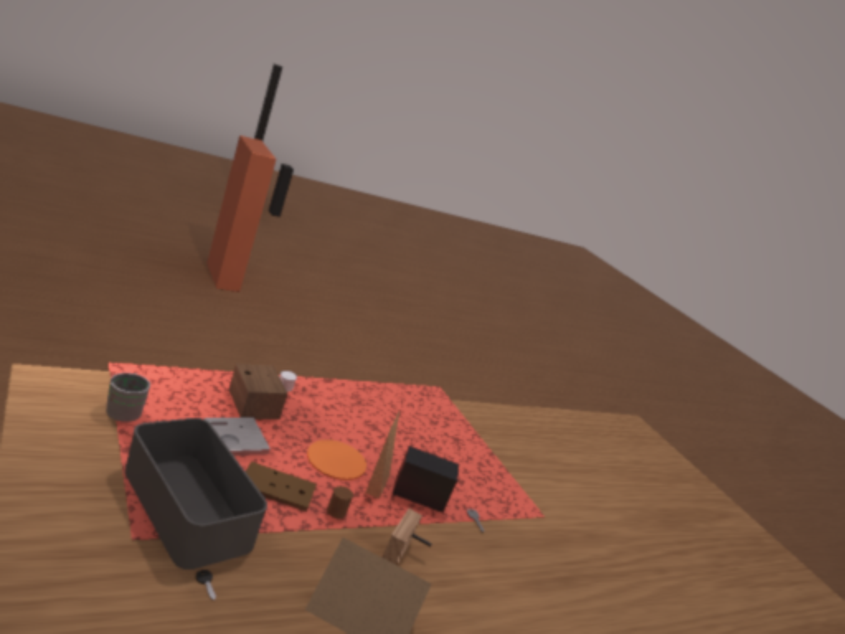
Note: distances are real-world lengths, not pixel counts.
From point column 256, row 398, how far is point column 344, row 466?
183 mm

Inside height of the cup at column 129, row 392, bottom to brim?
48 mm

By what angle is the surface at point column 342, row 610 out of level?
45°

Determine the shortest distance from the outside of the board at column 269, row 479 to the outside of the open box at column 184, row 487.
27 mm

